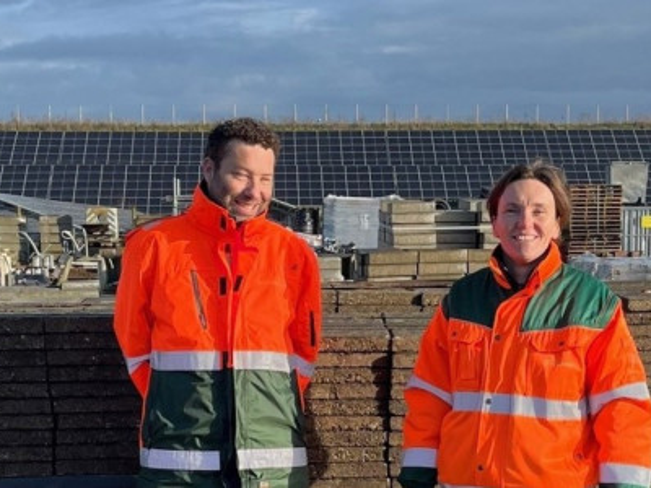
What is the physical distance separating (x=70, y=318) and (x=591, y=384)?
2933 mm

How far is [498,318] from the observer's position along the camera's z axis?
11.4 ft

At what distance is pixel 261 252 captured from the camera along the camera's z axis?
13.1 feet

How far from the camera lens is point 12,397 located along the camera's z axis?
551 cm

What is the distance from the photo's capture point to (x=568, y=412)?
133 inches

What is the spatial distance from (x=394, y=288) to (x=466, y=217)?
26.4 feet

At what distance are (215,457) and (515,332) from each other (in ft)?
3.87

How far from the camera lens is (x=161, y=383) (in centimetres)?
395

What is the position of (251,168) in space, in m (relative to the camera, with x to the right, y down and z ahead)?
(-0.26, -0.27, 3.88)

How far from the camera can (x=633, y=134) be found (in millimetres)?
41978

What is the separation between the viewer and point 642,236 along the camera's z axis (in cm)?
2201

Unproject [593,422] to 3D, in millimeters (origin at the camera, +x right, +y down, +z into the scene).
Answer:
(859, 572, 3418)

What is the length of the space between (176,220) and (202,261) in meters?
0.22

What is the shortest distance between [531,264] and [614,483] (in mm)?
744

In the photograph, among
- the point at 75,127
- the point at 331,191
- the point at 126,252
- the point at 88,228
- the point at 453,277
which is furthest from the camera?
the point at 75,127

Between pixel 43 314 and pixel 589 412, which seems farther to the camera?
pixel 43 314

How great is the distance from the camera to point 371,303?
21.8 feet

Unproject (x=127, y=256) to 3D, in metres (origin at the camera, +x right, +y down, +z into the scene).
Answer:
(-0.73, 0.05, 4.06)

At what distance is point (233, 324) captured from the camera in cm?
387

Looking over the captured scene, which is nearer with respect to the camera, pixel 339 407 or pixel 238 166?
pixel 238 166

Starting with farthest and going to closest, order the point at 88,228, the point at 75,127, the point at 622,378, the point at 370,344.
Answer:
the point at 75,127
the point at 88,228
the point at 370,344
the point at 622,378

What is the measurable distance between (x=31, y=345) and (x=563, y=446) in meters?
3.03

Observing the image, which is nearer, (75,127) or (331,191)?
(331,191)
